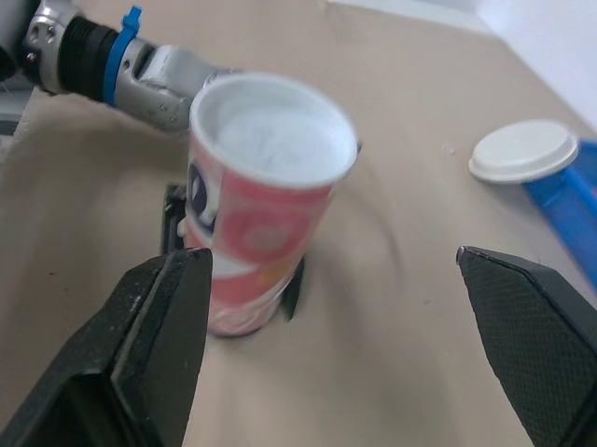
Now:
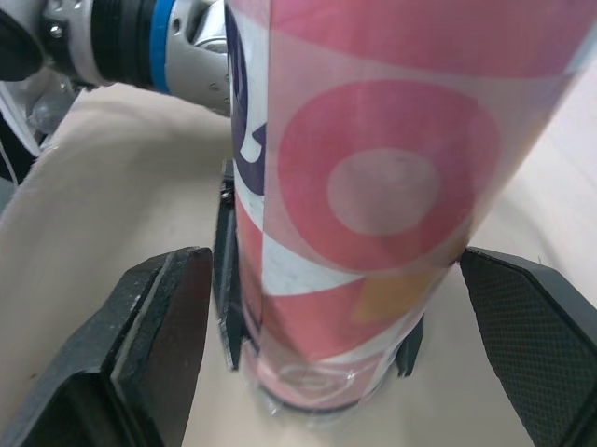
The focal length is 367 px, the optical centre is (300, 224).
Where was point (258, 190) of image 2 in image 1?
moved
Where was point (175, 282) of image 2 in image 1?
on the gripper
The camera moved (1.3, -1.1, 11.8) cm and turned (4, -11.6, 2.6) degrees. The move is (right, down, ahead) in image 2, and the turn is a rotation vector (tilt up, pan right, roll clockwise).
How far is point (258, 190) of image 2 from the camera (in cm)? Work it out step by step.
Match in image 1: it moved, so can't triangulate
Estimated depth ≈ 7.1 cm
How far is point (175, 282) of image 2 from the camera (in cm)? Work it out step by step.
Match in image 1: it moves with the camera, so can't triangulate
Estimated depth ≈ 7.0 cm
